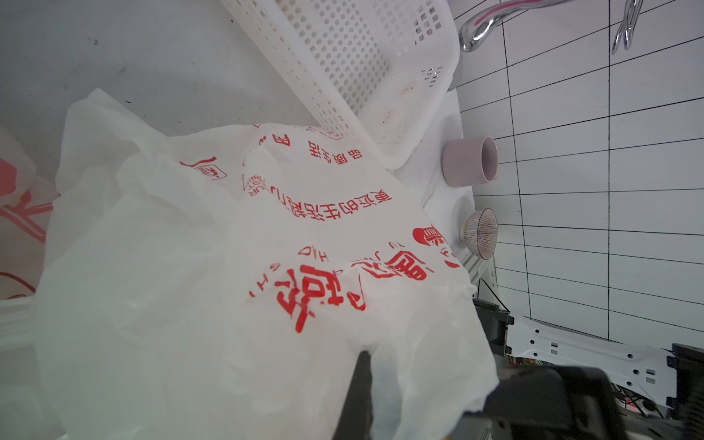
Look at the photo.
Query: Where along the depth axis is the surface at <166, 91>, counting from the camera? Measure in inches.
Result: 9.0 in.
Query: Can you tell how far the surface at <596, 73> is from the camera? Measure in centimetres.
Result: 45.1 cm from the camera.
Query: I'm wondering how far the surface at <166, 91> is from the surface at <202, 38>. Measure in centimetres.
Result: Roughly 6.3 cm in a straight line.
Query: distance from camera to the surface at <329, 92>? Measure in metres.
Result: 0.237 m, roughly.
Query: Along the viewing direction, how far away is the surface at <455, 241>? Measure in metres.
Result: The depth is 0.606 m.
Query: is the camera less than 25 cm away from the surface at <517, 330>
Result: no
